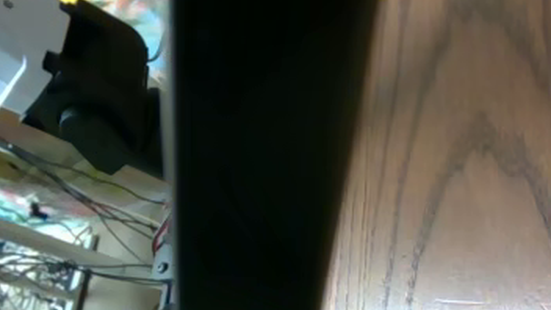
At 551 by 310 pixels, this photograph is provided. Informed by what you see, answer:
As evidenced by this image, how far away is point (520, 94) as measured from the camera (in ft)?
0.865

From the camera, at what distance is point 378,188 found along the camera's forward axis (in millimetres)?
302

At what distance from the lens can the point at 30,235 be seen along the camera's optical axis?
5.195 feet

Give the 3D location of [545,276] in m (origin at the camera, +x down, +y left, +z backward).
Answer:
(0.049, -0.107, -0.223)

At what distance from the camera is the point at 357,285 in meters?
0.285

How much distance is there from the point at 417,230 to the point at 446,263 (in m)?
0.024

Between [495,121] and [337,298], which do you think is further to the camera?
[337,298]

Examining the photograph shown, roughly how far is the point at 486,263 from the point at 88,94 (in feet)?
0.760

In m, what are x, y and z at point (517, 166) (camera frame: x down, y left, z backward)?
(0.005, -0.108, -0.250)

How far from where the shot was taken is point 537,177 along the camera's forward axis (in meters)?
0.242

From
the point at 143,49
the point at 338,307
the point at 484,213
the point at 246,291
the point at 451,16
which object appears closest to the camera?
the point at 246,291

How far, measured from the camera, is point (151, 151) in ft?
1.131

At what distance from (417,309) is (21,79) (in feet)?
0.798

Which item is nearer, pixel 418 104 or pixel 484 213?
pixel 484 213

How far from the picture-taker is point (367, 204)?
0.303m

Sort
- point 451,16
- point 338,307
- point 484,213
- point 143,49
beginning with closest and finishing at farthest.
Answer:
point 484,213, point 338,307, point 451,16, point 143,49

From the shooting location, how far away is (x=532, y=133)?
252mm

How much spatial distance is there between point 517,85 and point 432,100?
44 millimetres

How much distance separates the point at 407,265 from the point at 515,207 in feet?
0.188

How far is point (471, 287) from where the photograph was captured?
24.3cm

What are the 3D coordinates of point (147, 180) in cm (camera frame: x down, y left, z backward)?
(1.9, 9.5, -36.6)

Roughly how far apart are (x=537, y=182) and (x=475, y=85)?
2.55 inches

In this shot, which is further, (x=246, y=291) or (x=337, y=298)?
(x=337, y=298)
